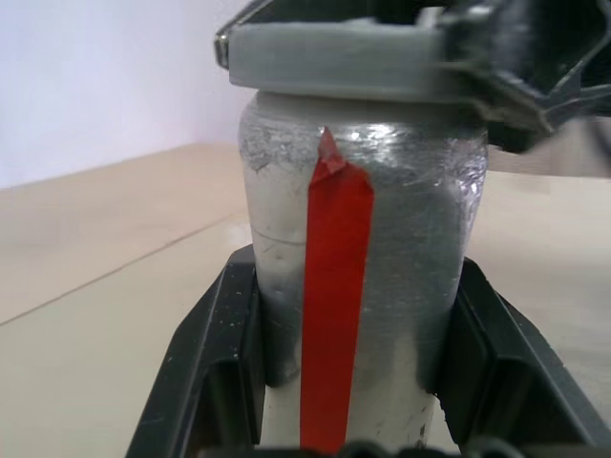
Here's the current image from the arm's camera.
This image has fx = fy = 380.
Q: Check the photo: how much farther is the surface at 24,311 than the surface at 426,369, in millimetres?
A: 193 millimetres.
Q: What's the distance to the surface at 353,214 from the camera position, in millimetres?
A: 57 millimetres.
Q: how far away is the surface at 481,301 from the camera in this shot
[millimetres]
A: 67 millimetres.
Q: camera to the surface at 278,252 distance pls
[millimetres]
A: 64 millimetres.
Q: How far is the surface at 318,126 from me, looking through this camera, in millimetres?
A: 57 millimetres.
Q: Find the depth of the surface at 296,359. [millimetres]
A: 71 millimetres.
